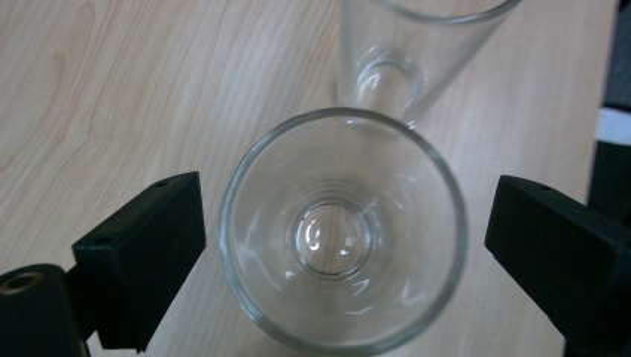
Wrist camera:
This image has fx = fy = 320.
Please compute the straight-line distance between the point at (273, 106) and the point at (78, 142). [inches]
Around 5.0 in.
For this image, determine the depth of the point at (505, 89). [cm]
It's about 20.5 cm away.
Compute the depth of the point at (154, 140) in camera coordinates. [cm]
Approximately 20.4 cm.
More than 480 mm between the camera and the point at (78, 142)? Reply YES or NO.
NO.
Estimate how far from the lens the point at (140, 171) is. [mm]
200 mm from the camera.
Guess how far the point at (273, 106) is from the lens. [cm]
I'd estimate 20.7 cm.
